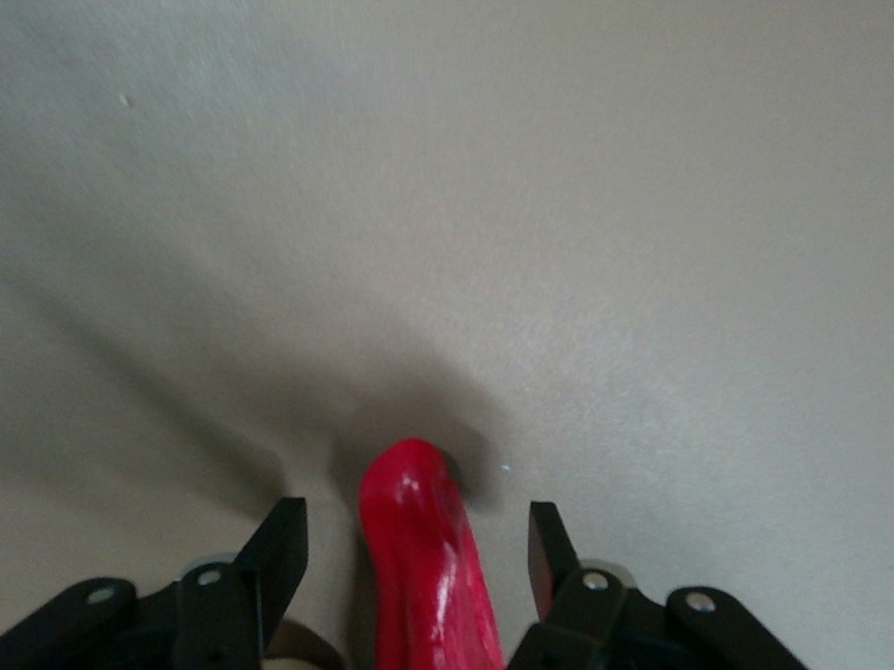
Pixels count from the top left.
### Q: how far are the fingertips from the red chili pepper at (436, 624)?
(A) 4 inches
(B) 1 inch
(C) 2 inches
(B) 1 inch

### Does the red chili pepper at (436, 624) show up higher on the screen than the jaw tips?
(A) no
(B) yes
(A) no

